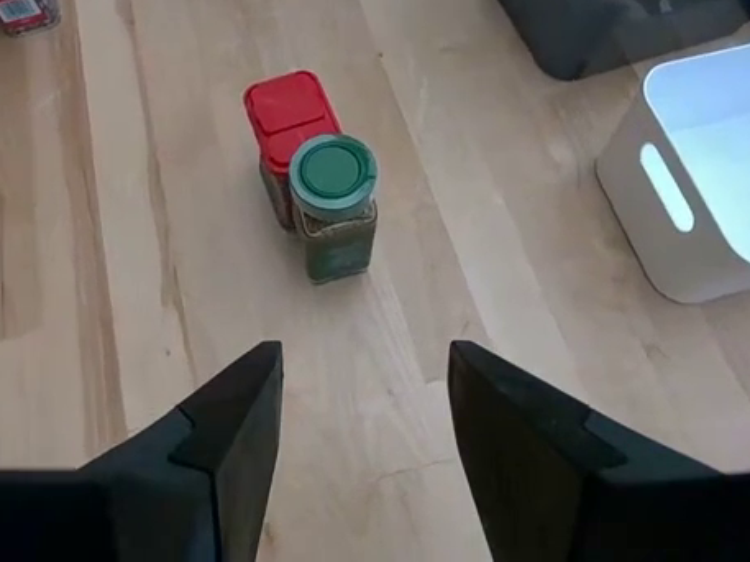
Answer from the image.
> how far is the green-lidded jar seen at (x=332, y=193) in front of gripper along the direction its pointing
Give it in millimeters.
About 164 mm
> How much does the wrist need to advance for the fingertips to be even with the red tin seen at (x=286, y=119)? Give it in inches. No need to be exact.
About 9 in
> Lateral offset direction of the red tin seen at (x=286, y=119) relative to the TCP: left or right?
Left
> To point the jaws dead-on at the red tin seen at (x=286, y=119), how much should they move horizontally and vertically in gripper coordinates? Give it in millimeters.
28 mm left / 28 mm up
